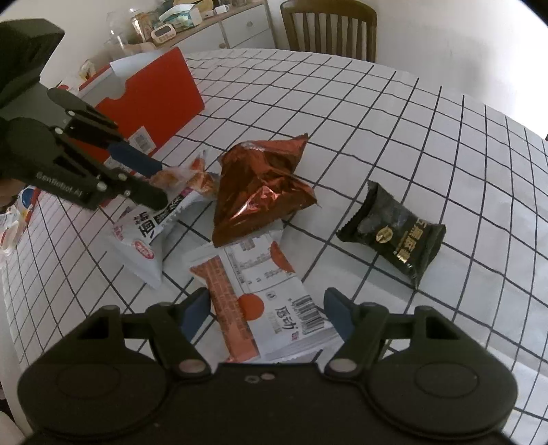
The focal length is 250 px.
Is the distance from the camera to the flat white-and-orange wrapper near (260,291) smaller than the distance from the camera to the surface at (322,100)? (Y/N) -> Y.
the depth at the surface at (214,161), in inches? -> 10.3
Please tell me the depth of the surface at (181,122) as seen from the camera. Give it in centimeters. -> 30.9
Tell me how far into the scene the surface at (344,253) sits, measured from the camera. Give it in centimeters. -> 18.1
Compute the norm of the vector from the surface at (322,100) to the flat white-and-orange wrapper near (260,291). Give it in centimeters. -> 25.2
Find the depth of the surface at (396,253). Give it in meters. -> 0.151
